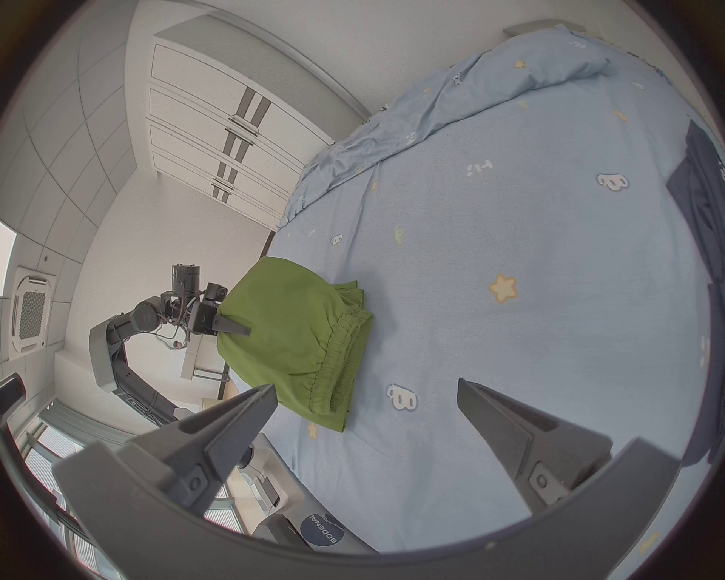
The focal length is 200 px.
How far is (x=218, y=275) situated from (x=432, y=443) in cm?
317.2

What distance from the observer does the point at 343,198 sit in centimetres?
64.7

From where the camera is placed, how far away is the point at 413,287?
31.3 cm

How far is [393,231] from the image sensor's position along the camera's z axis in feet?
1.305

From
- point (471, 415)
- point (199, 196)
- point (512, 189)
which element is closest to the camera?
point (471, 415)

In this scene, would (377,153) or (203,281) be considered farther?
(203,281)

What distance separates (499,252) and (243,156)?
180.9 centimetres

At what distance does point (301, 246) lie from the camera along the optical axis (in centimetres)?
75.7

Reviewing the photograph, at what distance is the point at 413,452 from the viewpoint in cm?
20.9

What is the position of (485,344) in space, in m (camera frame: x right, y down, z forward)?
(0.149, 0.064, 0.207)

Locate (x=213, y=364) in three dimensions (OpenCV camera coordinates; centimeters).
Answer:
(-241.7, 118.7, 261.1)

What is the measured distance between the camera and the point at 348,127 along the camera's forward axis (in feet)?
3.721

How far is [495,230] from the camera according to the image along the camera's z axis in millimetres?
242

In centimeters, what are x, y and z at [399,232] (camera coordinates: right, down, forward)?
(7.6, -11.8, 38.5)

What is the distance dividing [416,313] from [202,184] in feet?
8.153

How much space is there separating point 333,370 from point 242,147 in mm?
1702

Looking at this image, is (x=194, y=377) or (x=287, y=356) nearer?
(x=287, y=356)

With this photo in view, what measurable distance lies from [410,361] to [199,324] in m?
0.339

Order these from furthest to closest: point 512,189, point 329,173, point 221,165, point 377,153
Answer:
1. point 221,165
2. point 329,173
3. point 377,153
4. point 512,189

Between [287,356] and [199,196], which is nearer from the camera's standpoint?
[287,356]

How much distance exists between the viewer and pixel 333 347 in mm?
295

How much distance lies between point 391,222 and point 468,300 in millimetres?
249

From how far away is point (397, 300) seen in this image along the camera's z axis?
0.328 m
